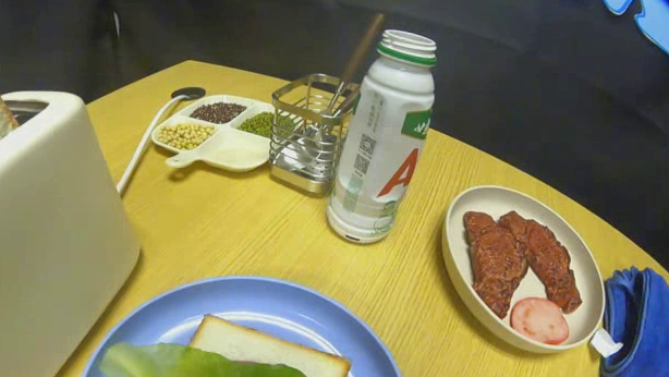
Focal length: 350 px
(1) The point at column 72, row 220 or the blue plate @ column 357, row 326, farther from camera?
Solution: blue plate @ column 357, row 326
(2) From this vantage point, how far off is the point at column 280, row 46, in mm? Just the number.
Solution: 588
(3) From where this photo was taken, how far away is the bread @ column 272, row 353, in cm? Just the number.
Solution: 18.6
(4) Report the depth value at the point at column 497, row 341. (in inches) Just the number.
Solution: 9.6
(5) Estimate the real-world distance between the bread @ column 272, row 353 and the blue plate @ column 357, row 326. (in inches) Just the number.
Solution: 2.3
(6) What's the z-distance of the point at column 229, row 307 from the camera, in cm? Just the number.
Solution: 22.0
